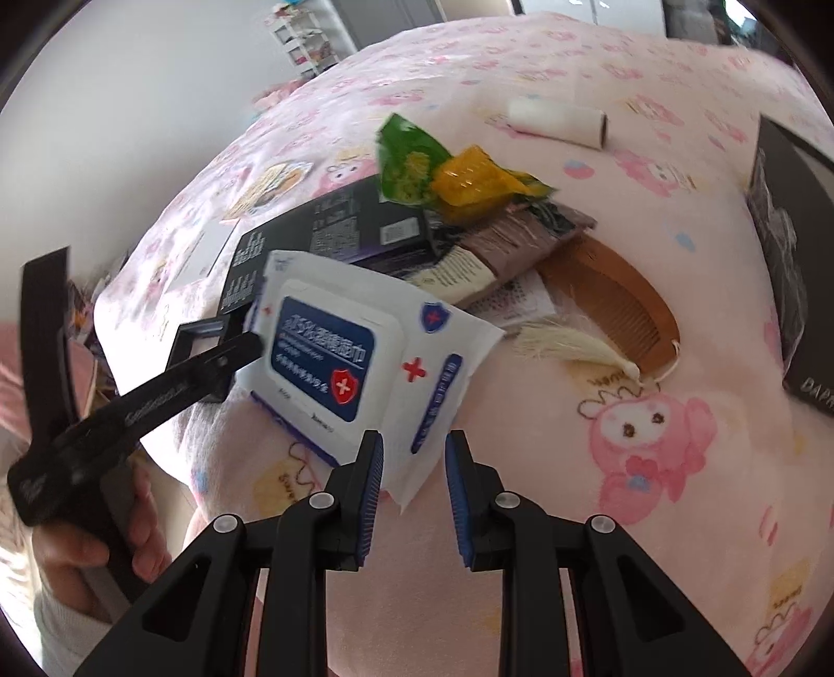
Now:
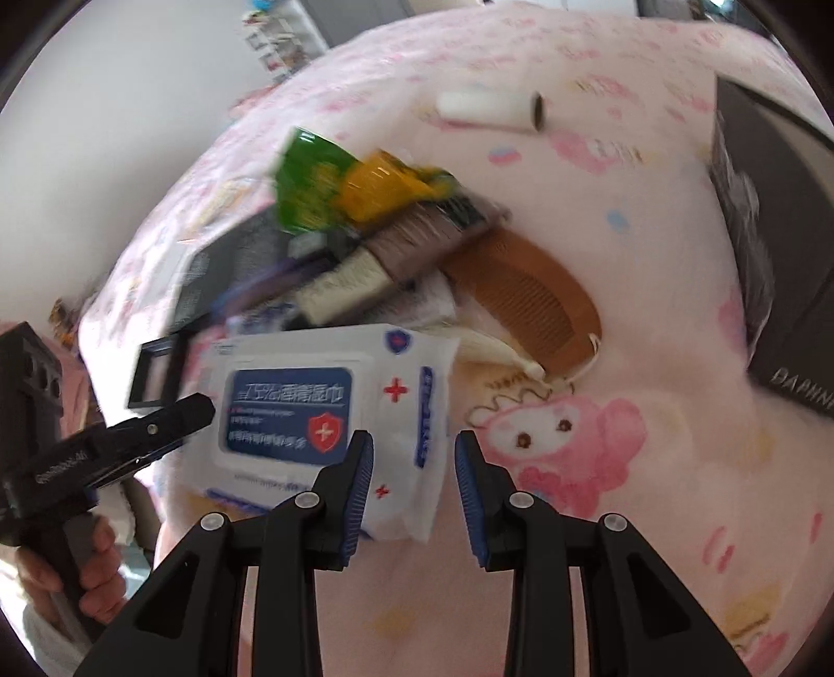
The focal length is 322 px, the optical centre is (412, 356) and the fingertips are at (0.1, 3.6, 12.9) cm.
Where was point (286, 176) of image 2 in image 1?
[386, 159]
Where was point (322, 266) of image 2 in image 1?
[417, 258]
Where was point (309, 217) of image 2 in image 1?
[405, 198]
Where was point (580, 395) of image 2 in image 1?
[665, 393]
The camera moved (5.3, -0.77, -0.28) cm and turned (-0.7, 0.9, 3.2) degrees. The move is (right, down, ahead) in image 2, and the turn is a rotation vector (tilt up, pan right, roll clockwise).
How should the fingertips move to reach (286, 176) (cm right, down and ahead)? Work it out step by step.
Same point in image 1: (386, 159)
Lens distortion: too large to triangulate
Depth ~ 16.9 cm
Right of the camera ~ -7.9 cm
Down from the camera ~ -11.4 cm
Offset = (right, down, depth) - fingertips = (-7.9, -11.4, 16.9) - (0.1, 3.6, 12.9) = (-8.0, -15.0, 4.0) cm
Would the fingertips close on that exact spot? no
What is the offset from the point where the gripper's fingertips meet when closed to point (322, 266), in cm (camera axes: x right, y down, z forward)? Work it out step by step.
Same point in image 1: (417, 258)
Lens distortion: small
With the camera's turn undone = (417, 258) rotated by (0.7, -0.9, -3.2) degrees = (406, 254)
Disparity in x = 406 - 322 = 84 px
Pixels from centre = 406 - 412 = -6 px
Depth = (focal length * move right - pixels from centre * move ahead) / disparity = (322 * 5.3 - (-6) * (-0.28)) / 84 = (1706.6 - 1.68) / 84 = 1704.92 / 84 = 20.3 cm
Right of the camera ~ -6.0 cm
Down from the camera ~ -6.0 cm
Offset = (right, down, depth) - fingertips = (-6.0, -6.0, 20.3) - (0.1, 3.6, 12.9) = (-6.1, -9.6, 7.4) cm
Would the fingertips close on that exact spot? no
